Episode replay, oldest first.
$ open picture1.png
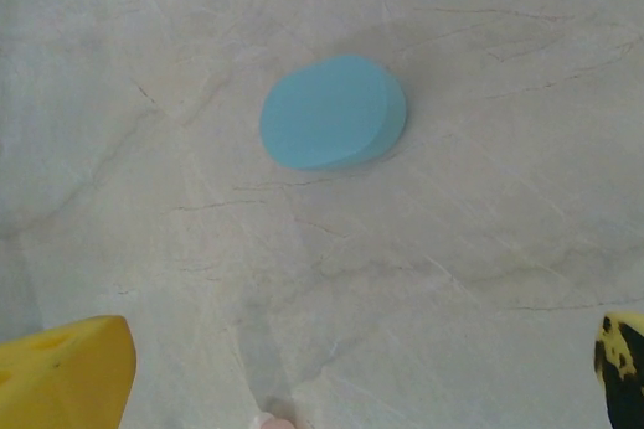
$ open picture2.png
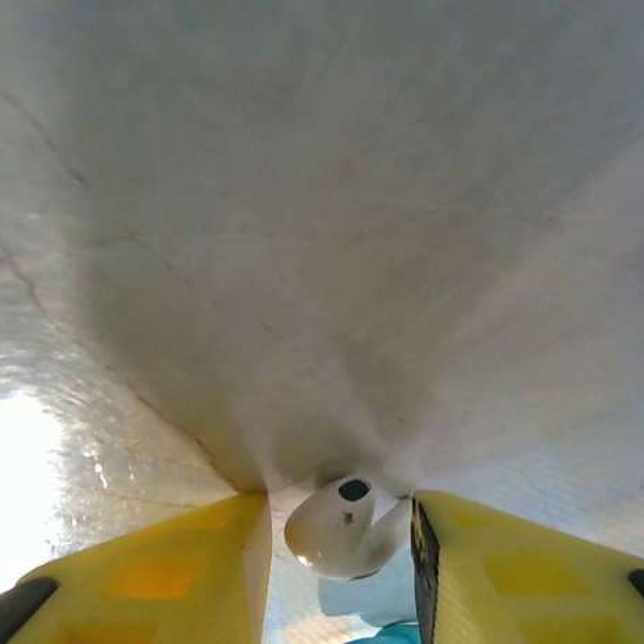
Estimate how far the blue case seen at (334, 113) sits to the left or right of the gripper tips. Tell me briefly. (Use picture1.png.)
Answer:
It comes to 1.0 centimeters to the left.
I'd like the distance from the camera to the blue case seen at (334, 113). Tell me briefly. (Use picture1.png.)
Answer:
I'd say 18.6 centimeters.
